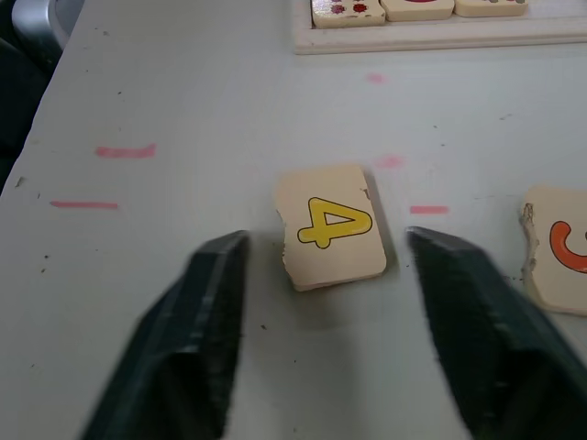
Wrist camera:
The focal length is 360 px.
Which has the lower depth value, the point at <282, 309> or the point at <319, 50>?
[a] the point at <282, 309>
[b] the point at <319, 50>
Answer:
[a]
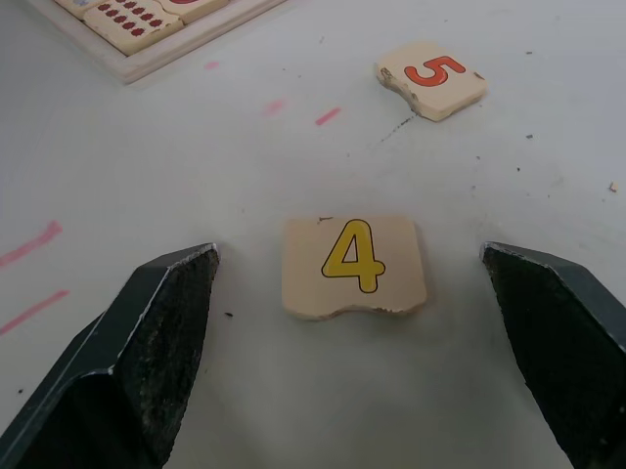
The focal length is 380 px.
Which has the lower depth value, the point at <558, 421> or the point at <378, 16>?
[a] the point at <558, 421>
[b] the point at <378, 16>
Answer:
[a]
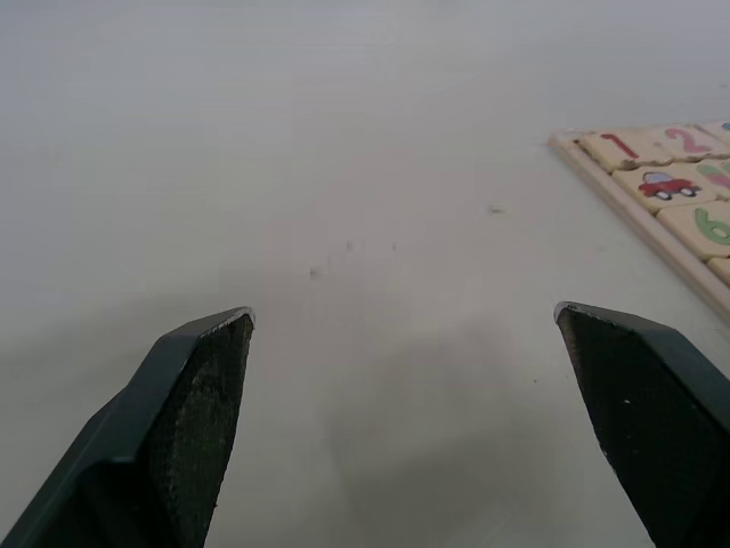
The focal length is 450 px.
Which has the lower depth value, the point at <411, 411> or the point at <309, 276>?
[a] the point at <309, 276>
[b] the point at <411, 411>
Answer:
[b]
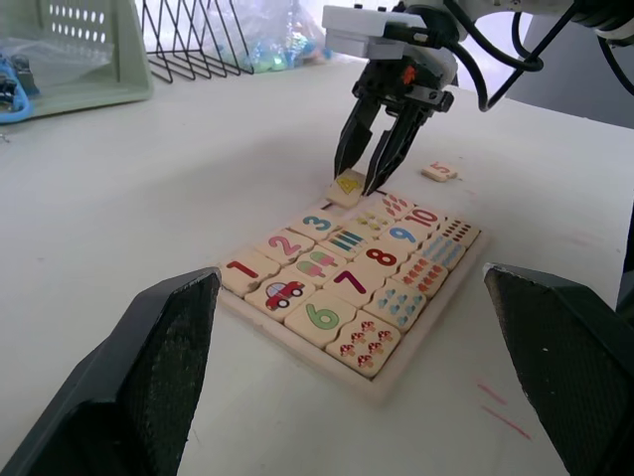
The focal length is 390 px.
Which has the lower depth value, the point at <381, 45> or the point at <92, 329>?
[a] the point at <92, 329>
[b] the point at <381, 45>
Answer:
[a]
